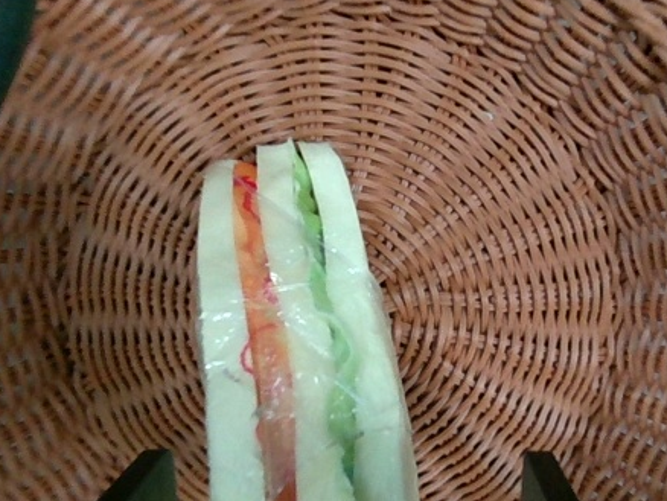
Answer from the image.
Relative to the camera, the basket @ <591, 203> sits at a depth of 21 cm.
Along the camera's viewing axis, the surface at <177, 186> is 23 cm out.
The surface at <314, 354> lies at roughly 15 cm from the camera.
